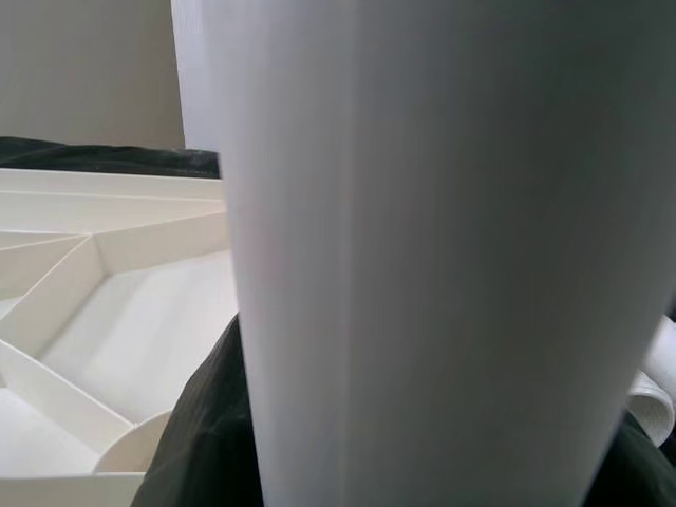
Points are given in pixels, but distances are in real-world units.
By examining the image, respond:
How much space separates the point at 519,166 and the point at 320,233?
23 mm

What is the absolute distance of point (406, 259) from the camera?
0.160 ft

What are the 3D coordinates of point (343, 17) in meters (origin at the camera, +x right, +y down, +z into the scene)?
(0.001, -0.023, 0.043)

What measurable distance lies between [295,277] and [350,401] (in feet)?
0.060

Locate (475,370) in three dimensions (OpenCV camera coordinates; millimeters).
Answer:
(17, 15, 53)

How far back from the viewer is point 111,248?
0.389m

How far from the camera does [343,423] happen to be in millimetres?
58

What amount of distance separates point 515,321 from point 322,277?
24 millimetres

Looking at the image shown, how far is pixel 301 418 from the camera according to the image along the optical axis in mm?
60

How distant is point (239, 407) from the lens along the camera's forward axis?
6.3 cm

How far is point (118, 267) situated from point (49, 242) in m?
0.060

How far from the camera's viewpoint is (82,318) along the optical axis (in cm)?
34.7

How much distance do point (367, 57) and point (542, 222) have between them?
0.084 ft

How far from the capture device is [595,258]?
0.159ft

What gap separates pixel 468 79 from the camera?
0.137ft

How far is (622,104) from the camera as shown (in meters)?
0.043

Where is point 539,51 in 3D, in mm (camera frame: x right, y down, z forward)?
(19, -19, 41)

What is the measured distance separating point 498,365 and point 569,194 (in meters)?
0.022
